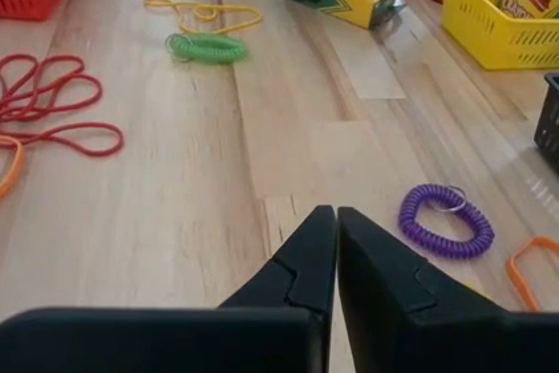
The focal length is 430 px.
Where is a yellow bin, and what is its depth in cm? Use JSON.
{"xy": [511, 44], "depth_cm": 37.2}
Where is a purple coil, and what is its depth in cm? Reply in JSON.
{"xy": [429, 193], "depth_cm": 26.2}
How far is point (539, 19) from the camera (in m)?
0.356
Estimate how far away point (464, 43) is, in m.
0.417
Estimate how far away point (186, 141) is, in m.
0.276
